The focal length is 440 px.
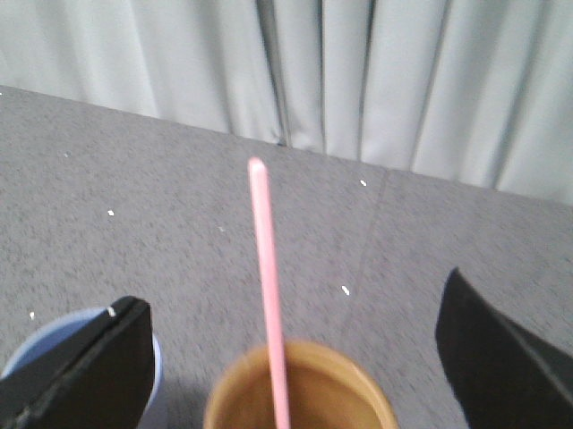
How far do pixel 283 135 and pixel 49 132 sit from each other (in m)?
0.334

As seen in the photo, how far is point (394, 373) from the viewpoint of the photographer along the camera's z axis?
0.356 metres

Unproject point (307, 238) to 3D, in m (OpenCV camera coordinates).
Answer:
(0.026, 0.037, 0.482)

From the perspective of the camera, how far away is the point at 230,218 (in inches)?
19.77

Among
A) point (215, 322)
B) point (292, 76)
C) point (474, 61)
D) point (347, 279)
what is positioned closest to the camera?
point (215, 322)

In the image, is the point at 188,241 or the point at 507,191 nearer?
the point at 188,241

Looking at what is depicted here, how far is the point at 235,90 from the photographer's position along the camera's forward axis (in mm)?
634

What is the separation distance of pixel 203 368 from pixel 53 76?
1.886 ft

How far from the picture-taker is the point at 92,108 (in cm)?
70.0

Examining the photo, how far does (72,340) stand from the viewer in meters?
0.090

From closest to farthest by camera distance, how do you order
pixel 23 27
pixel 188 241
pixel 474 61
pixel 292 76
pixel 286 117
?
pixel 188 241, pixel 474 61, pixel 292 76, pixel 286 117, pixel 23 27

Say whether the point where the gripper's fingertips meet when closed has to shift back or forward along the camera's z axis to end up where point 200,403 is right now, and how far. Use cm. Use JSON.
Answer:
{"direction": "forward", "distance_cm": 21.1}

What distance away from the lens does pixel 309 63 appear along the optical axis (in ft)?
1.817

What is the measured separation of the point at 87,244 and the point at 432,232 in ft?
1.227

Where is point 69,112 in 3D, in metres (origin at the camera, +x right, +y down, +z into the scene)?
(-0.331, -0.143, 0.687)

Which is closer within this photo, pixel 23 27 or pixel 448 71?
pixel 448 71

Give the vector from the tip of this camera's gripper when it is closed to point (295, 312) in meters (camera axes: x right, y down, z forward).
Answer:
(0.008, 0.066, 0.284)

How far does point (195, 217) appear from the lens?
19.70 inches

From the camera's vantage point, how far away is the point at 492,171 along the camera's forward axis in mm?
568

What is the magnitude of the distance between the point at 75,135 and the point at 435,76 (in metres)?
0.489

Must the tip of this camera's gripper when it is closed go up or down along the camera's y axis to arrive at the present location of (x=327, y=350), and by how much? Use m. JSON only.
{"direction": "down", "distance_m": 0.041}

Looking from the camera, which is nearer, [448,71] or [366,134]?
[448,71]

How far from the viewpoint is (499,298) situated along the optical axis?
427mm

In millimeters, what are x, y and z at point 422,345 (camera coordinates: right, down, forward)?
(118, 121, 379)

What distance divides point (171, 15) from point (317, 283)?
15.64 inches

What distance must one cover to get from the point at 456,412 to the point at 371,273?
5.76 inches

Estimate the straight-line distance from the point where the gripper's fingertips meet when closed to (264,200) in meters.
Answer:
0.086
